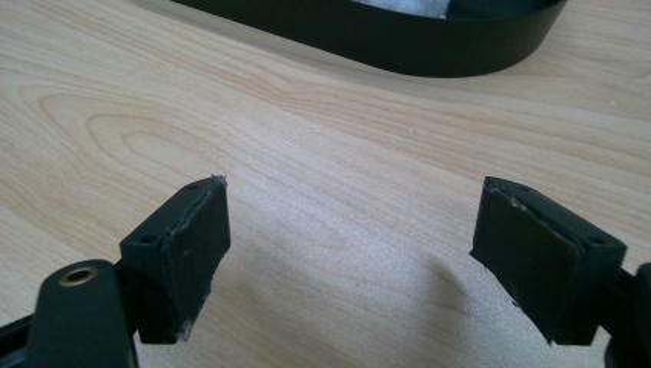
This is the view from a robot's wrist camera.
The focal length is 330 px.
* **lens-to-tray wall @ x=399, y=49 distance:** 16cm
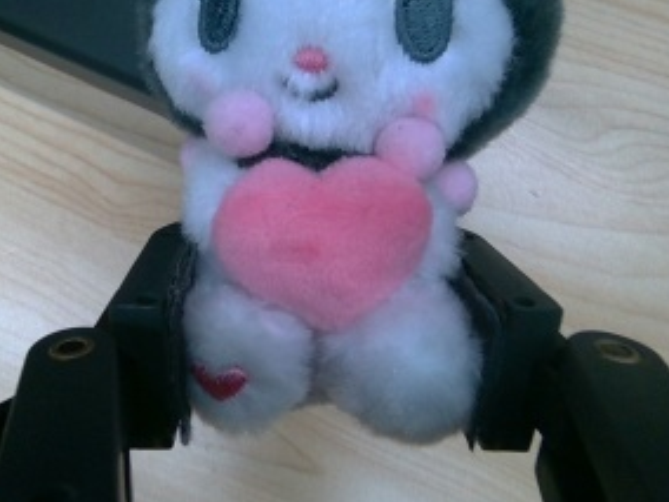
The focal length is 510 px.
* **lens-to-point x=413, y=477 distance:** 19cm
